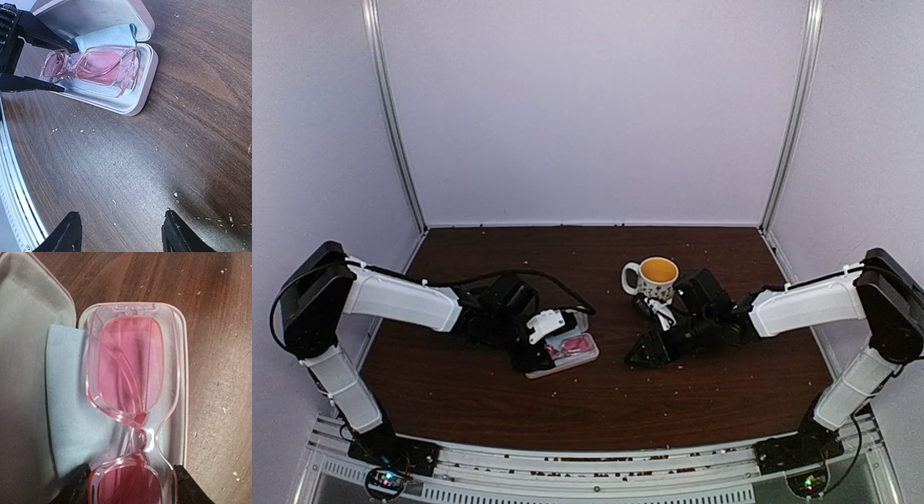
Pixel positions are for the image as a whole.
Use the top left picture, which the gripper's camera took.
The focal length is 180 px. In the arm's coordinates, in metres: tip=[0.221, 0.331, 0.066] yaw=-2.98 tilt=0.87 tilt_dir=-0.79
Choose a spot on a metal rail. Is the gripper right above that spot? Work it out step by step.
Metal rail: at (5, 174)
Going straight down, the gripper lands at: (159, 204)
Error right in the image ≈ -0.329 m
Error up in the image ≈ 0.015 m
Image right, in the arm's axes = (cos(yaw), sin(yaw)) = (cos(-2.98), sin(-2.98)) = (-0.987, -0.161)
Image up, in the arm's axes = (-sin(yaw), cos(yaw)) = (0.161, -0.987)
Move = error right * image right + error up * image up = -0.329 * (-0.987, -0.161) + 0.015 * (0.161, -0.987) = (0.327, 0.038) m
New position = tip + move = (0.221, 0.331) + (0.327, 0.038) = (0.548, 0.369) m
Distance to move = sqrt(0.327^2 + 0.038^2) = 0.329 m
Lined up (within 0.02 m)? 0.329 >= 0.02, so no
